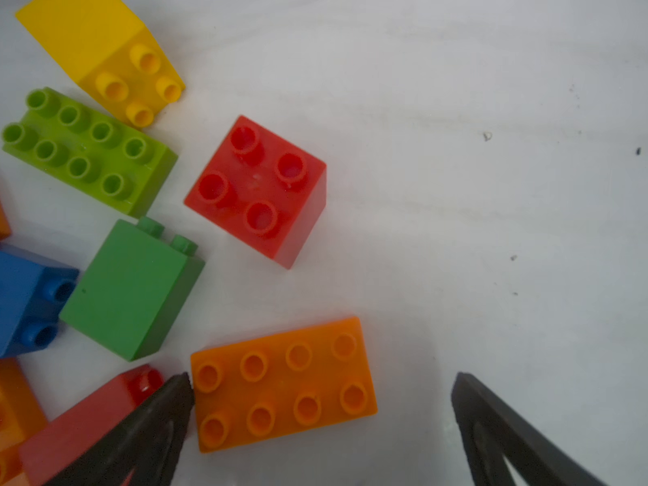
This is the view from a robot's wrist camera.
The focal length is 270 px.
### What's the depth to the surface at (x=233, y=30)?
Estimated at 132mm.

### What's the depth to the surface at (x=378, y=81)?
Close to 127mm.

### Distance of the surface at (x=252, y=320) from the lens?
Its depth is about 111mm.

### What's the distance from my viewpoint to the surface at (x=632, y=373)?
108mm.

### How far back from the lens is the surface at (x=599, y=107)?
126mm.

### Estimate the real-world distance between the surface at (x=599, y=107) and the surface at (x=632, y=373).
roughly 109mm

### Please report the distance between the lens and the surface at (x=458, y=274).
The surface at (x=458, y=274) sits about 114mm away.

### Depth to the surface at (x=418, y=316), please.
The camera is 111mm from the surface at (x=418, y=316).

